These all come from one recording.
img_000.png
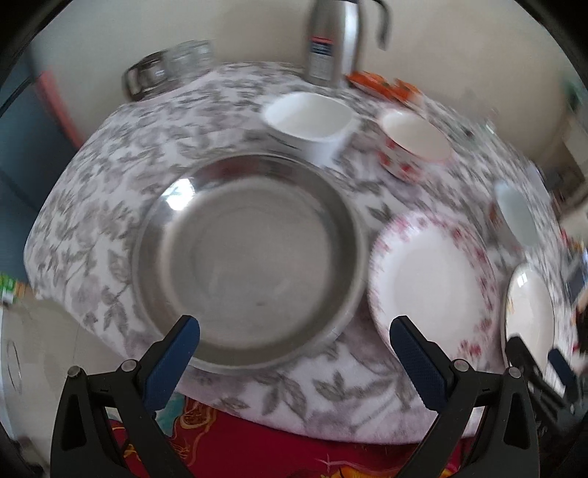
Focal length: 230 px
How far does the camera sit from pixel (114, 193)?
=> About 27.9 cm
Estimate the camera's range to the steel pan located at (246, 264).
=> About 22.6 cm
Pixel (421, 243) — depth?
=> About 22.4 cm
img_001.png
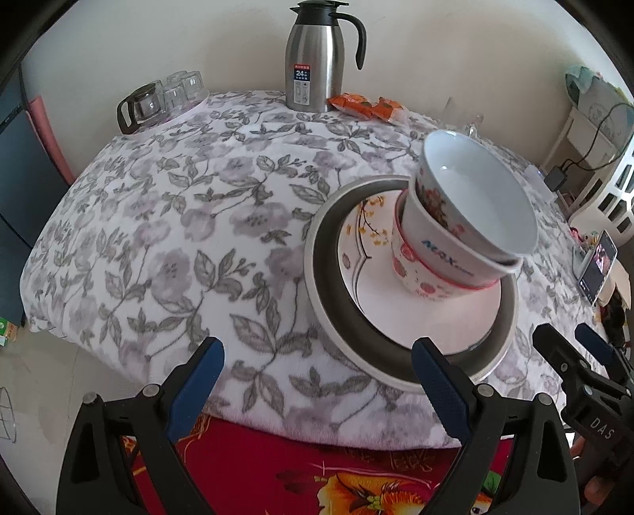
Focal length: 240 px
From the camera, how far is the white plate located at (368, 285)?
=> About 21.8 cm
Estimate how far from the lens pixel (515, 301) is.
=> About 19.2 cm
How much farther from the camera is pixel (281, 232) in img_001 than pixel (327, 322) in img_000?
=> 10.4 cm
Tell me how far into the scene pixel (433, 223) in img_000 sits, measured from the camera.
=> About 22.2 cm
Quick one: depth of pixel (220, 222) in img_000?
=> About 24.7 cm
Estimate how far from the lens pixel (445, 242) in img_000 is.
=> About 22.2 cm
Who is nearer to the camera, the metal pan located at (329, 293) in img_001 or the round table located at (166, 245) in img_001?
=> The metal pan
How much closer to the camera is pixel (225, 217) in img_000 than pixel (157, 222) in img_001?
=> 4.1 cm
